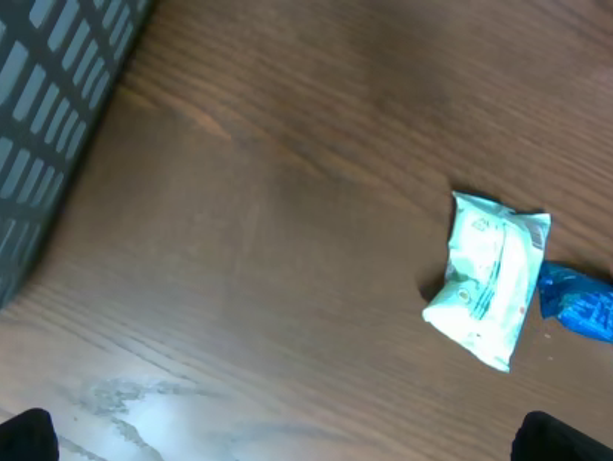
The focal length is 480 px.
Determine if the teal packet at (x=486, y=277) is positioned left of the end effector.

no

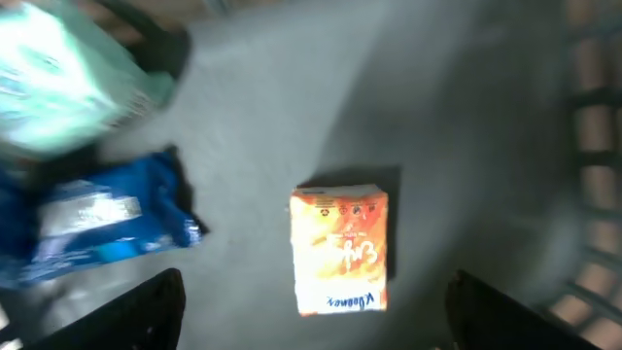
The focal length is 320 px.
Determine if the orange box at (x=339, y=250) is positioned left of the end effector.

no

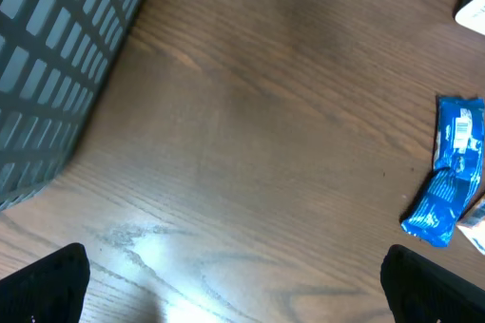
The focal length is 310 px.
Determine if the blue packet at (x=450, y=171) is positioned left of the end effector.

no

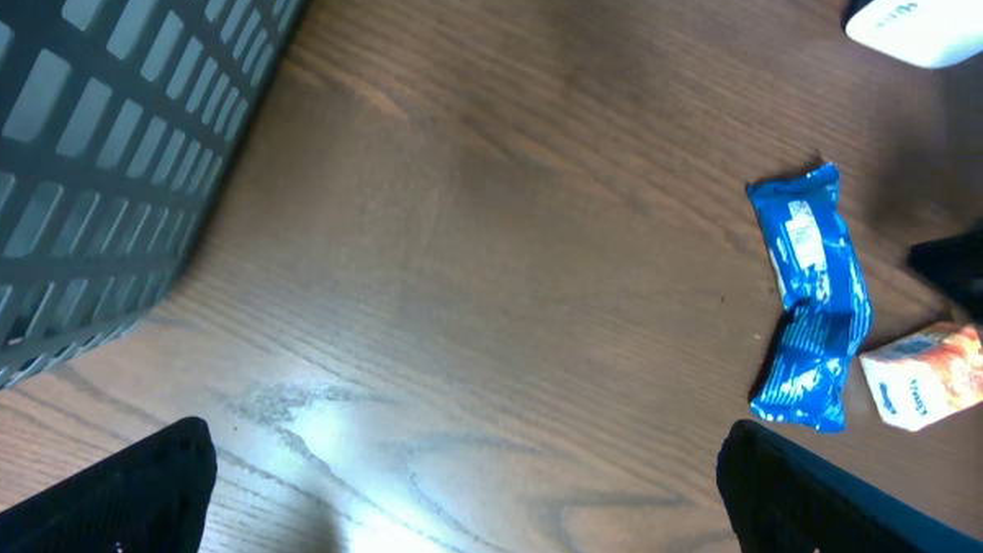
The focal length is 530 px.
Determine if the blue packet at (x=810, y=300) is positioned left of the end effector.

no

